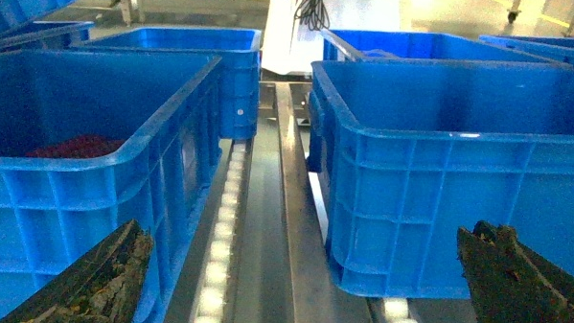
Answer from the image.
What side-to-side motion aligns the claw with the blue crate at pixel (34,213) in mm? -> 155 mm to the left
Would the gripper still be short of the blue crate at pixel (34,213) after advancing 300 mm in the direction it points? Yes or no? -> no
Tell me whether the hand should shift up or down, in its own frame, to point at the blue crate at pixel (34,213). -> down
